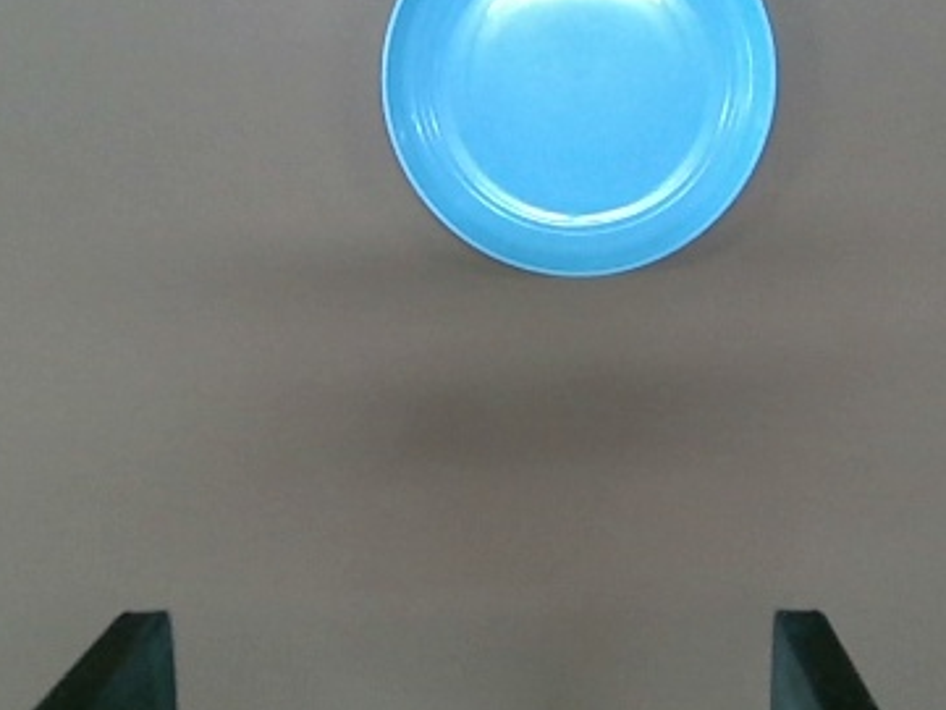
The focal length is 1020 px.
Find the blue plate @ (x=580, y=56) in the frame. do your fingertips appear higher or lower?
lower
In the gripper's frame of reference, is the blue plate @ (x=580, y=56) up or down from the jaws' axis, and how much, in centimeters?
up 13.0 cm
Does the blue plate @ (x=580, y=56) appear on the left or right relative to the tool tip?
right
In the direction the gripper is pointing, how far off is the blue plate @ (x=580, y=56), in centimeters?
approx. 37.3 cm
